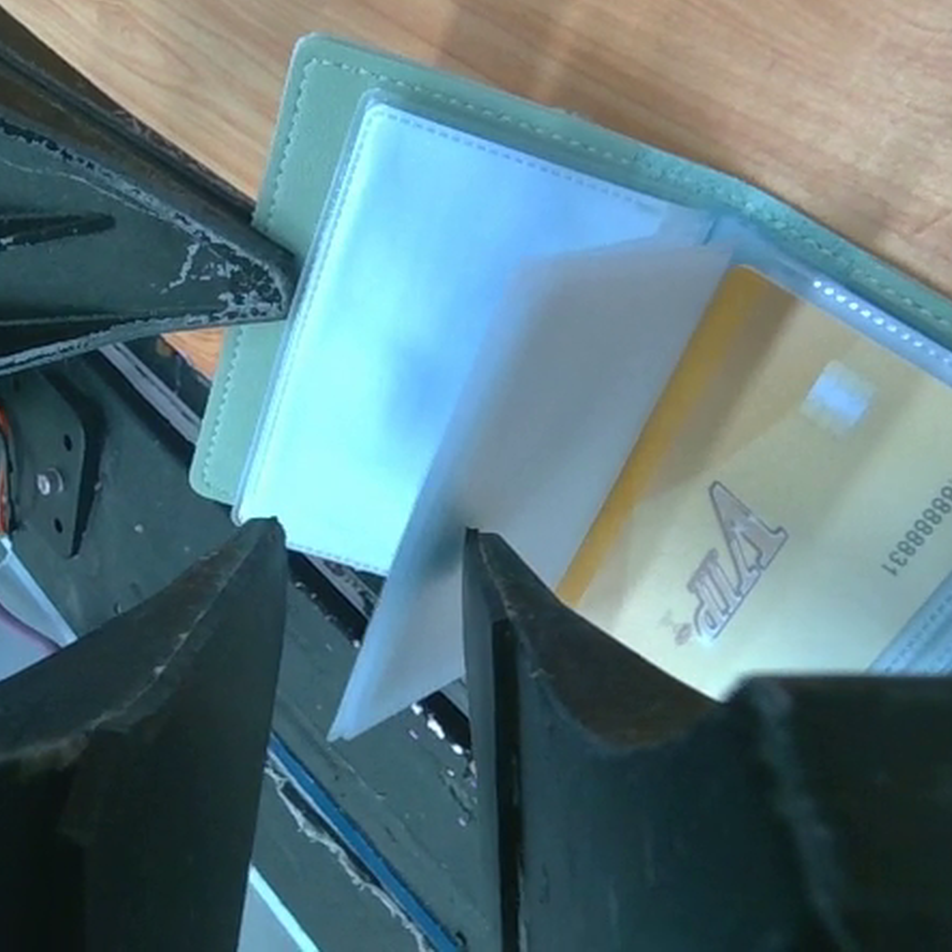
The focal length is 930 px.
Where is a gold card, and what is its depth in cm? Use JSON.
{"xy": [824, 473], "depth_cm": 14.9}
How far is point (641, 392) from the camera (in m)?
0.163
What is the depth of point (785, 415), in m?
0.151
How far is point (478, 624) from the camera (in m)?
0.124
